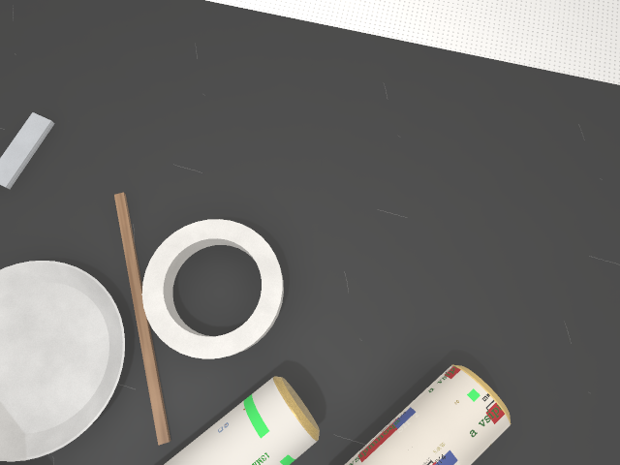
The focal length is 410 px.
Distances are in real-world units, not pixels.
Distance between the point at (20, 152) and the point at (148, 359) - 9 inches
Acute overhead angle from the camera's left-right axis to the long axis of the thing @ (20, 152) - 65 degrees
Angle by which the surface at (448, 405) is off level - 38 degrees
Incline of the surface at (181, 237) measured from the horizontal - 0 degrees
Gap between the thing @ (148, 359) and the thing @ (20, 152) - 3 inches
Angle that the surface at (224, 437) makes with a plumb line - 50 degrees
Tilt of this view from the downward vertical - 14 degrees
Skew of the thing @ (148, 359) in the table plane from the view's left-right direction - 74 degrees
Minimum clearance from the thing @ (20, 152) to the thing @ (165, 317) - 6 inches
